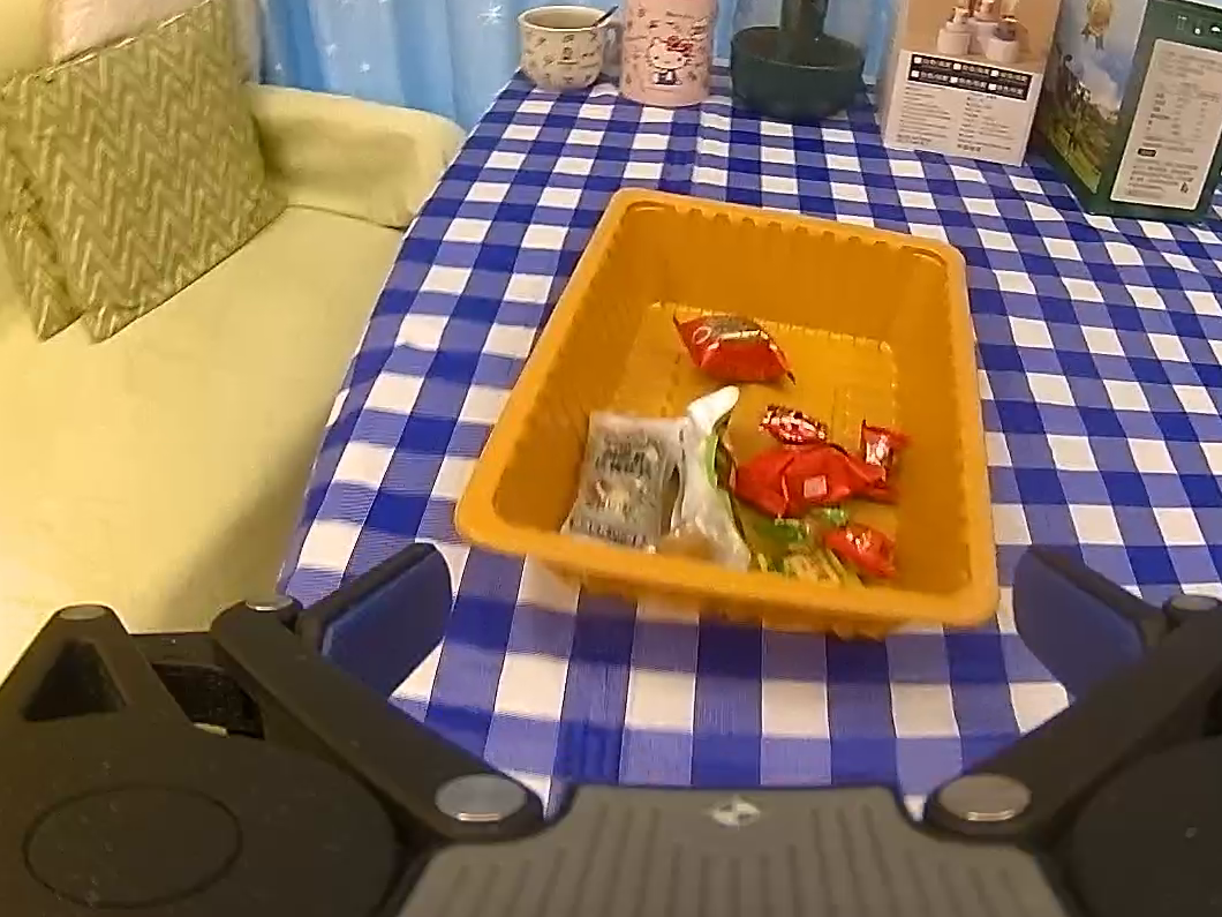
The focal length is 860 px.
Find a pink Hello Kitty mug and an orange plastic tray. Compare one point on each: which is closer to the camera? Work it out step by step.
Pink Hello Kitty mug: pixel (668, 25), depth ≈ 74.0 cm
Orange plastic tray: pixel (642, 260), depth ≈ 52.1 cm
Compare the depths: 52.1 < 74.0
Closer to the camera: orange plastic tray
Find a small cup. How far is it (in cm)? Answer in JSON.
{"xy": [564, 46], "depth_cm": 75.4}
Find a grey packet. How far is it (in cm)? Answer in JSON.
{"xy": [621, 475], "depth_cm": 39.7}
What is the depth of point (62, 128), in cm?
82.1
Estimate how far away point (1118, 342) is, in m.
0.559
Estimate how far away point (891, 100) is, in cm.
73.6
